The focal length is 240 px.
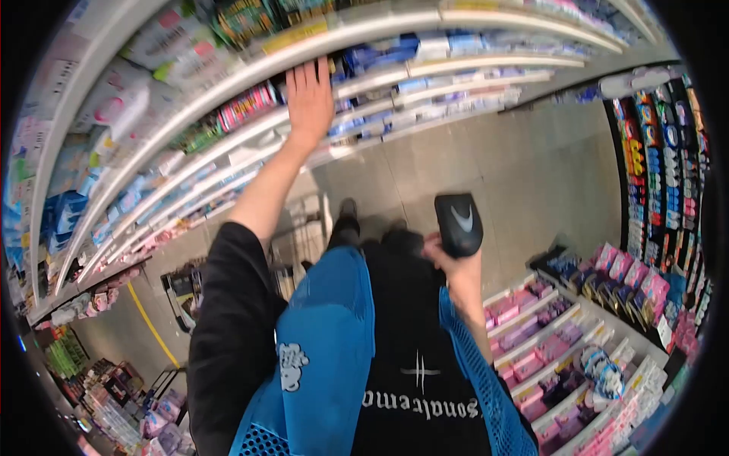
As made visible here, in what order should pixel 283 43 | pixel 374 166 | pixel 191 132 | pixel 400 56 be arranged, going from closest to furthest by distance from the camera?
pixel 283 43, pixel 191 132, pixel 400 56, pixel 374 166

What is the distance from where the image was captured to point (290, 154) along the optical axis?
34.5cm

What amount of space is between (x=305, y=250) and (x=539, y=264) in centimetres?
184.9

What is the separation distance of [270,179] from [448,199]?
0.867 ft

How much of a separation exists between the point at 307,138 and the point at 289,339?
301mm

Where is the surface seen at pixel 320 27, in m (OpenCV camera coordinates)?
(-0.055, -0.261, 0.224)

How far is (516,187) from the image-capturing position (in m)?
1.50

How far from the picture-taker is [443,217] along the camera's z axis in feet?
1.05

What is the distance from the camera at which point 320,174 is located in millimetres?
1382

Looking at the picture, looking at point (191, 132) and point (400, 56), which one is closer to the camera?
point (191, 132)

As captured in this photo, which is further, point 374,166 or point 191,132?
point 374,166

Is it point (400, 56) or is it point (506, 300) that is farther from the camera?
point (506, 300)

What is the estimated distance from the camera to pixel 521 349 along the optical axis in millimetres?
1011

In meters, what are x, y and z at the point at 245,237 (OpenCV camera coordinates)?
(-0.159, 0.016, 0.292)

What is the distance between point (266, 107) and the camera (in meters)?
0.40

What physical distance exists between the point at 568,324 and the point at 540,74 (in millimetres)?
1402

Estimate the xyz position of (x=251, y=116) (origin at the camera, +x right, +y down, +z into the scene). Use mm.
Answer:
(-226, -222, 404)

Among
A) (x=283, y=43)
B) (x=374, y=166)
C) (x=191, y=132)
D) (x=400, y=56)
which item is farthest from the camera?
(x=374, y=166)

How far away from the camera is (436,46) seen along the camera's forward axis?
16.26 inches

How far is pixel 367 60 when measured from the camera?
37.9cm

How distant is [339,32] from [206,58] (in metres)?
0.19

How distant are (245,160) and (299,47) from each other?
27.34 inches

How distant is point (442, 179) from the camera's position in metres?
1.44
